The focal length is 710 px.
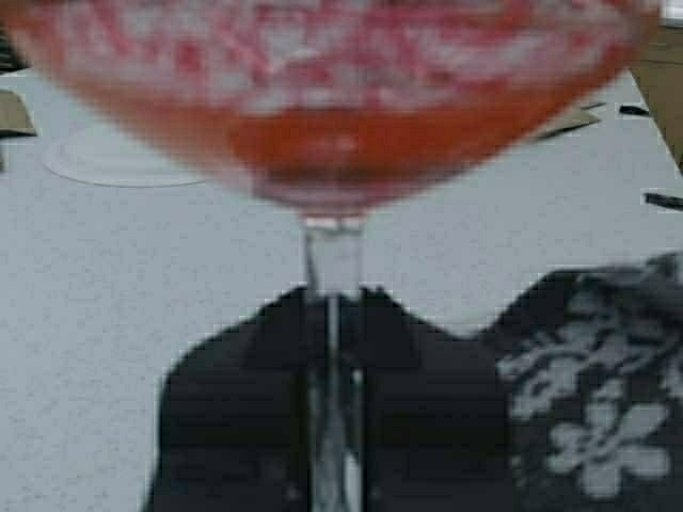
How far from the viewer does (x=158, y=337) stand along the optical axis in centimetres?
37.7

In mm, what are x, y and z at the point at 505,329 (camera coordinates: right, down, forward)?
(80, 26, 349)

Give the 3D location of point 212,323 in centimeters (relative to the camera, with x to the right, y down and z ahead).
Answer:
(-7.3, 2.6, 39.2)

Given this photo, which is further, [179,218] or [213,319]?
[179,218]

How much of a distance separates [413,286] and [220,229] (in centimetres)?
16.0

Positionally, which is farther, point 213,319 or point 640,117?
point 640,117

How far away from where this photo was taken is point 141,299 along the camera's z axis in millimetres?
416

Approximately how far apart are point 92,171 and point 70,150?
0.234ft

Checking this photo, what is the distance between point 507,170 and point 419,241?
19.6 cm

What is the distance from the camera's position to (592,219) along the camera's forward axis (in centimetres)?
54.2

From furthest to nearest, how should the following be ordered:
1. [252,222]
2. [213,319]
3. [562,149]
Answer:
[562,149]
[252,222]
[213,319]

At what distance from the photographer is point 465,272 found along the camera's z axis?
17.88 inches

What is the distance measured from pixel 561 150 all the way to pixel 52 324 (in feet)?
1.715

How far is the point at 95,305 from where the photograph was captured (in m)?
0.407

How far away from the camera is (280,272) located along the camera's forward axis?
1.482 feet

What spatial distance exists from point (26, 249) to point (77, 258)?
0.042m

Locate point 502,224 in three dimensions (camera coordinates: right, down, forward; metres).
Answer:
(0.118, -0.039, 0.529)

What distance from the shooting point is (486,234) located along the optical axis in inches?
20.14

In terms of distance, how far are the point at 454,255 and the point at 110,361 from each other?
0.235 m

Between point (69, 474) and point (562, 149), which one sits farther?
point (562, 149)

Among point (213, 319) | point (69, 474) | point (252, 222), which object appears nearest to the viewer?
point (69, 474)

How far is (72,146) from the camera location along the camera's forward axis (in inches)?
27.28

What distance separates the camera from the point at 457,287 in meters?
0.434
